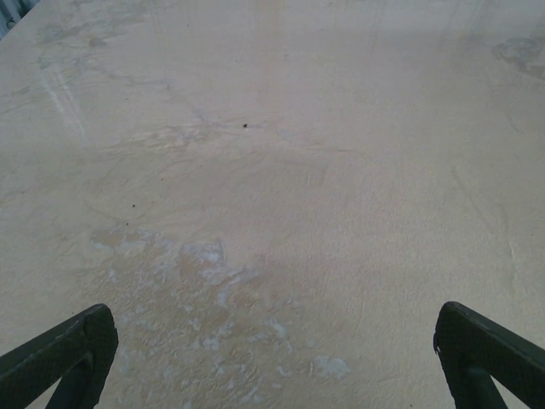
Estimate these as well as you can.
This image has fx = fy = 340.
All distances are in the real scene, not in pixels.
line length the spot at pixel (197, 150) to the spot at pixel (82, 204): 7.6 cm
distance camera to the spot at pixel (399, 347): 14.8 cm
the spot at pixel (213, 367) depth estimate: 14.2 cm
viewer distance to the spot at pixel (305, 61): 28.9 cm
